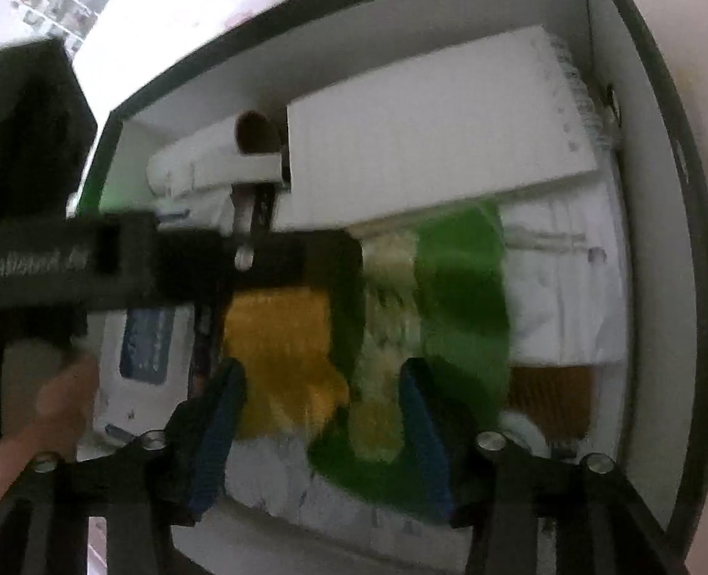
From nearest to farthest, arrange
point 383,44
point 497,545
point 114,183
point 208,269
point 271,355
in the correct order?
1. point 497,545
2. point 208,269
3. point 271,355
4. point 383,44
5. point 114,183

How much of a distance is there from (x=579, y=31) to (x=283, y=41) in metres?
0.138

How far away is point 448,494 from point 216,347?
14.3 cm

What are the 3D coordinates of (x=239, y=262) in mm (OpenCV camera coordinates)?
(-34, -7, 113)

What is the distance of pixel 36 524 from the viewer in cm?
4.5

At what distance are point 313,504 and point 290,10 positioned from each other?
0.214 metres

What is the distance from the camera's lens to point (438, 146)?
0.136m

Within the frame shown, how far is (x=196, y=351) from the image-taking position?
0.185m

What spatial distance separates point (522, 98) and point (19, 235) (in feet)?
0.540

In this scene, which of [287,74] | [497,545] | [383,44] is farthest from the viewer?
[287,74]

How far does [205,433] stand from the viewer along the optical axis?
3.31 inches

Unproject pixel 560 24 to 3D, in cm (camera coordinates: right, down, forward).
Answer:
(9.0, -10.7, 11.7)

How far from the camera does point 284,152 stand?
20.3cm

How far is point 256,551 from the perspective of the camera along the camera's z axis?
130 millimetres

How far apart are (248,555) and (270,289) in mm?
109

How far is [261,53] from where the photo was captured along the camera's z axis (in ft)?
0.543

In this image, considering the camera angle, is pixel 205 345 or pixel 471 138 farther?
pixel 205 345

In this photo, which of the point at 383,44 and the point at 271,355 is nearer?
the point at 271,355

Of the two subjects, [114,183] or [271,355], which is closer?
[271,355]

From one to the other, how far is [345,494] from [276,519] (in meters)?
0.041

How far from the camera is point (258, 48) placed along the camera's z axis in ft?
0.534

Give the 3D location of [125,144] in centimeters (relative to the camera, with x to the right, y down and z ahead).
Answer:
(-16.1, -10.1, 22.7)

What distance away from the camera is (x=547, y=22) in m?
0.119
